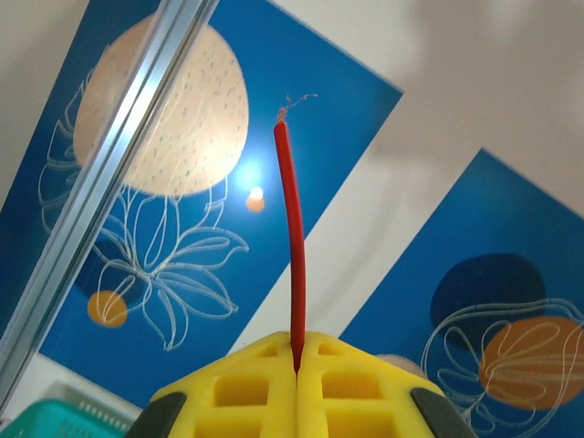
Query: As seen in the photo, which lies farther from the camera: the spot at pixel (76, 144) or the spot at pixel (461, 391)?
[A] the spot at pixel (461, 391)
[B] the spot at pixel (76, 144)
Result: [A]
Query: Which is nearer to the camera, would you say: the spot at pixel (103, 367) or the spot at pixel (395, 126)?
[A] the spot at pixel (103, 367)
[B] the spot at pixel (395, 126)
Result: [B]
Query: The spot at pixel (264, 35) is how far from the camera?
[A] 703 mm
[B] 436 mm
Result: [B]
Query: what depth is the spot at pixel (172, 50) at
[A] 92 mm
[B] 198 mm
[C] 426 mm
Result: [C]
